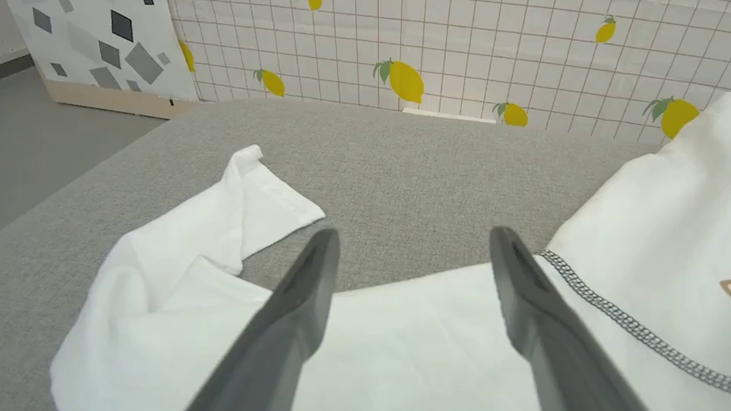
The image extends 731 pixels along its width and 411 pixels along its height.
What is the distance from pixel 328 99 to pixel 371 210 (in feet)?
2.534

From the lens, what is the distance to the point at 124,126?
116.8 cm

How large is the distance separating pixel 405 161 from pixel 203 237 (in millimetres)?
153

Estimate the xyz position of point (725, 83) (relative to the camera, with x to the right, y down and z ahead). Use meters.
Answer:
(0.693, -0.238, 0.671)

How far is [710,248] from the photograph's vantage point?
189 millimetres

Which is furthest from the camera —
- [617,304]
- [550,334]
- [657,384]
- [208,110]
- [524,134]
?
[208,110]

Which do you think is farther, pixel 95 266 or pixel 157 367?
pixel 95 266

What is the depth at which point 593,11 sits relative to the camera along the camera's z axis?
685mm

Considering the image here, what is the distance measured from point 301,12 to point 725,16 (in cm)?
82.3

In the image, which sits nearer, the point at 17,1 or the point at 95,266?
the point at 95,266

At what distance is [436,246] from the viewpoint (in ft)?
0.727

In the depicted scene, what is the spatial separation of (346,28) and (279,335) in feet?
2.883

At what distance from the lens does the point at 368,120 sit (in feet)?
1.243

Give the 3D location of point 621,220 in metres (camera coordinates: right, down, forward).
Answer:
(0.155, 0.009, 0.219)

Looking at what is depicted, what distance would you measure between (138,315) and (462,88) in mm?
806

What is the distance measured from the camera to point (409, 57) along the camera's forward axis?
84.6cm

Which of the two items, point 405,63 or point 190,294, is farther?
point 405,63

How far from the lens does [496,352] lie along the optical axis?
16.7 cm

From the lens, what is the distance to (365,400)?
0.156 meters

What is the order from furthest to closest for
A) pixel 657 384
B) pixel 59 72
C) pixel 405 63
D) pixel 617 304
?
pixel 59 72 → pixel 405 63 → pixel 617 304 → pixel 657 384

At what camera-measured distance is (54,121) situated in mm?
1211

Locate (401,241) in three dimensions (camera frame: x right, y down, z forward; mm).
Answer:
(21, 21, 226)

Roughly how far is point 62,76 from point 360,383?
4.765ft
